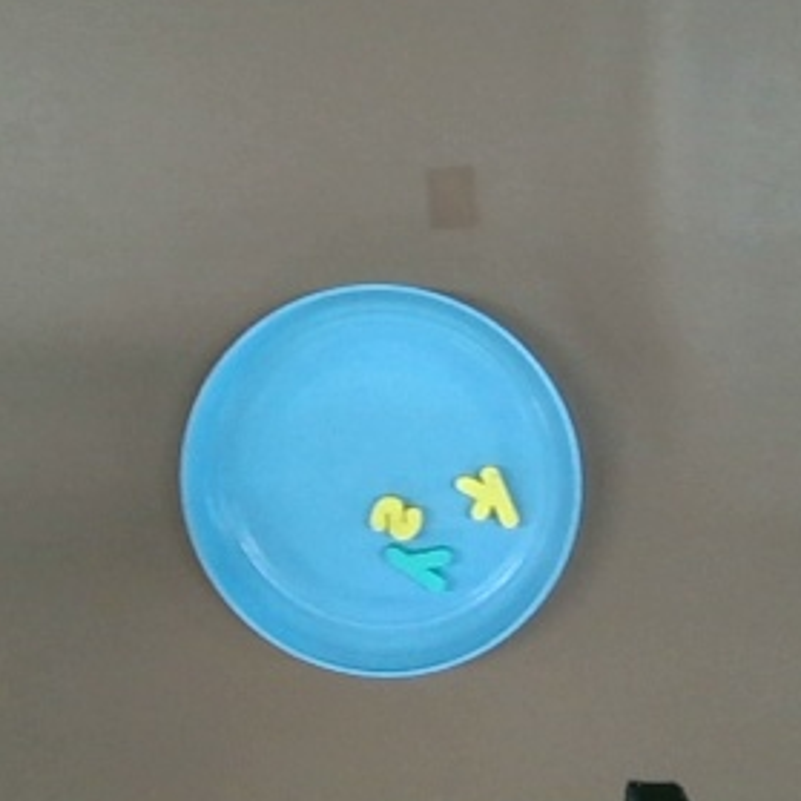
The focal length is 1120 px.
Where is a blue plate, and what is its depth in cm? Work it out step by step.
Pixel: (366, 394)
Endpoints: (182, 480), (581, 480)
Span in the image = 581 - 182 = 399 px
Physical span ≈ 19.8 cm
Depth = focal length × physical span / span in the image = 1120 × 19.8 / 399 = 55.6 cm
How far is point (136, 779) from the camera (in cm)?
60.8
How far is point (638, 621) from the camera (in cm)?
56.6
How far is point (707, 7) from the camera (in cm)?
52.2
